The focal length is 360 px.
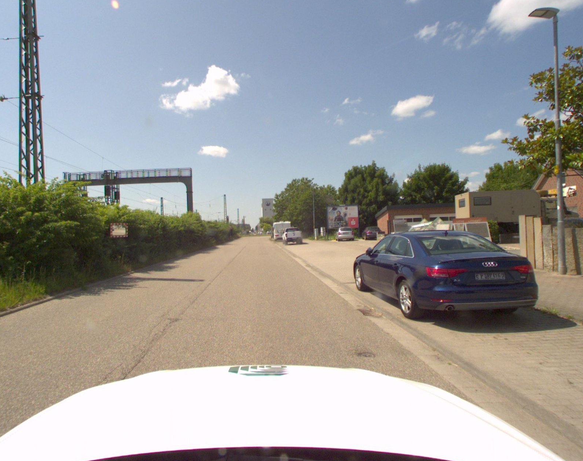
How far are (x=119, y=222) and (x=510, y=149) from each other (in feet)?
45.5

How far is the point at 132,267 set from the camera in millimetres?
13634

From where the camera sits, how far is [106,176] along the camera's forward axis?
42243 mm

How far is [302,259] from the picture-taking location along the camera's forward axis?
61.4 feet

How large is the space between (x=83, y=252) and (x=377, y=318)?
31.8 ft

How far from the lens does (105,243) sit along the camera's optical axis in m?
12.5

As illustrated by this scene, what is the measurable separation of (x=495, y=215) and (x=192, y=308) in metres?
23.2

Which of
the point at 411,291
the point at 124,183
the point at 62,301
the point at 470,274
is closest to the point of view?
the point at 470,274

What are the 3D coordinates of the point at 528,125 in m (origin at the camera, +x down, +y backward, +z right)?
(-2.77, -10.27, 6.21)

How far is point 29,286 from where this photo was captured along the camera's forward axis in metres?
7.55

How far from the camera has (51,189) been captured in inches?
401

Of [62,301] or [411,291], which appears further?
[62,301]

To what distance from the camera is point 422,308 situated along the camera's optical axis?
19.4ft

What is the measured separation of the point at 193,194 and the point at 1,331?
40.2m

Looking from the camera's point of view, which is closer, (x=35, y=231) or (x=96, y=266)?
(x=35, y=231)

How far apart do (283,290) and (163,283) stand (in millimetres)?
3819

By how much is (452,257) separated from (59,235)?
9.49m

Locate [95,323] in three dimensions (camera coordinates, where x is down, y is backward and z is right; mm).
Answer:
(1564, -5770, -3371)

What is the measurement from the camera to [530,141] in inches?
419

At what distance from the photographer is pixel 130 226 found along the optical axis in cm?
1421

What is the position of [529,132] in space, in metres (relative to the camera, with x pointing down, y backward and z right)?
(-2.57, -10.27, 6.22)

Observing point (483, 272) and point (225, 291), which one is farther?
point (225, 291)

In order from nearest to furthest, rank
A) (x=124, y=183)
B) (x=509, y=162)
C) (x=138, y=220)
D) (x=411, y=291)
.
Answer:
(x=411, y=291), (x=509, y=162), (x=138, y=220), (x=124, y=183)
